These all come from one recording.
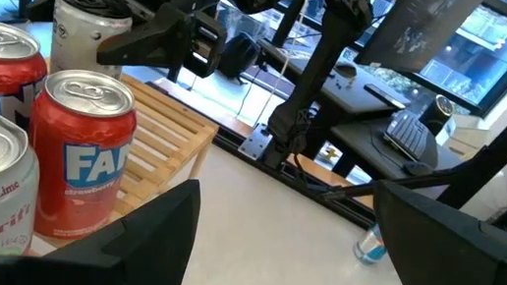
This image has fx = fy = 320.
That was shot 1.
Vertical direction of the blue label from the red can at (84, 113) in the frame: down
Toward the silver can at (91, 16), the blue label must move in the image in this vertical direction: up.
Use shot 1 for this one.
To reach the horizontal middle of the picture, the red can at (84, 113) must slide right.
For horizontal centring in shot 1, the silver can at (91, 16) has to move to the right.
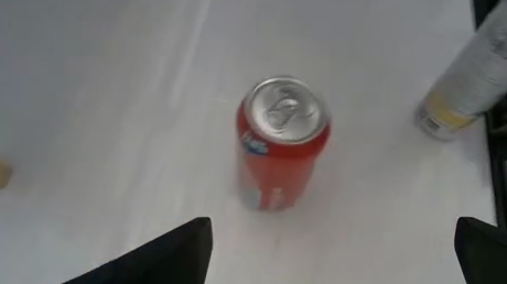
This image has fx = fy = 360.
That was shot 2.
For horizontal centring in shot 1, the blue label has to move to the right.
